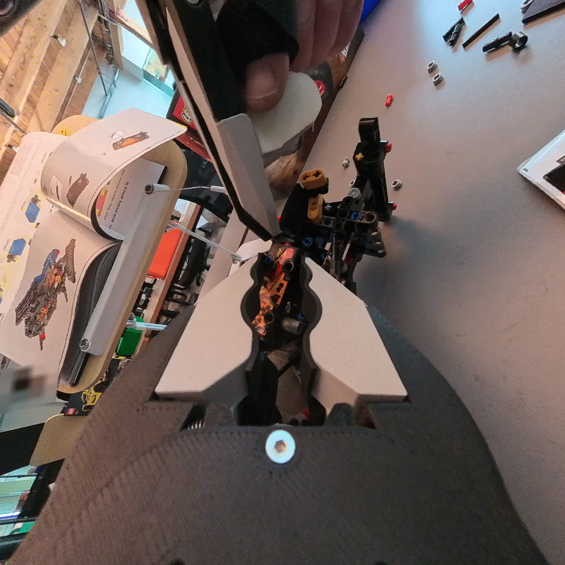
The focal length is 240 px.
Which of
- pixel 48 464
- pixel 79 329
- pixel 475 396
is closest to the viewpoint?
pixel 475 396

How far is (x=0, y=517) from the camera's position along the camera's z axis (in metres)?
2.429

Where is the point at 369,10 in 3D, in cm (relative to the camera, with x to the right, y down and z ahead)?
(13.2, -41.3, 35.9)

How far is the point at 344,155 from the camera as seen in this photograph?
0.962ft

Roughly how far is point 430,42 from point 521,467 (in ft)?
1.143

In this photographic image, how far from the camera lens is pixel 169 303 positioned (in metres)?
3.865

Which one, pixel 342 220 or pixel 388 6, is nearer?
pixel 342 220

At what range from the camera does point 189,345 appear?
7.7 centimetres

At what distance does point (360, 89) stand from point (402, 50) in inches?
2.18

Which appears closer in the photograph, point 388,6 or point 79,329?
point 79,329

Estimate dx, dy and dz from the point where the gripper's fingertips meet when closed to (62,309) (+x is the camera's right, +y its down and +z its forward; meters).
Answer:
(-0.241, 0.045, 0.107)

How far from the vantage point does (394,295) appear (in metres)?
0.179

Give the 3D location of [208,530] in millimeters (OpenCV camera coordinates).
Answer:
(-12, 41, 39)

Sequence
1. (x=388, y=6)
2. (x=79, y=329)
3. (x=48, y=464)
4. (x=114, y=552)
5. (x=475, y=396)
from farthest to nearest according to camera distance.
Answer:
(x=48, y=464), (x=388, y=6), (x=79, y=329), (x=475, y=396), (x=114, y=552)

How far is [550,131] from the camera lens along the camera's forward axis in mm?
134

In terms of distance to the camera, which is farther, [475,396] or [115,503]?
[475,396]

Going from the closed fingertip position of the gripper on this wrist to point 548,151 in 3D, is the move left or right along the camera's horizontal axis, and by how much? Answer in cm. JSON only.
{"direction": "right", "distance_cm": 14.5}

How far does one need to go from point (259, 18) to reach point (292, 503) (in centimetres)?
15.0

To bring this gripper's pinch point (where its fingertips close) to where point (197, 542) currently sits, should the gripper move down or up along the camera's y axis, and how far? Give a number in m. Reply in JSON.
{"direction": "down", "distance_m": 0.057}

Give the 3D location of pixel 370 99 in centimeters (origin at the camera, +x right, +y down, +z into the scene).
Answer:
(10.6, -22.1, 28.6)

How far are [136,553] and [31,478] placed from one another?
224.31 inches

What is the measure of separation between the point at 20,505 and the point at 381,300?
19.548 feet

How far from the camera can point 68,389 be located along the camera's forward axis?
0.281 m

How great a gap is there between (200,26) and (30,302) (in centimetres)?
35.9

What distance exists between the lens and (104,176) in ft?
0.753

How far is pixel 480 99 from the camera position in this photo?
0.571 feet

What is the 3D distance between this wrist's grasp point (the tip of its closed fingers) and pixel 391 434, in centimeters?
11.2
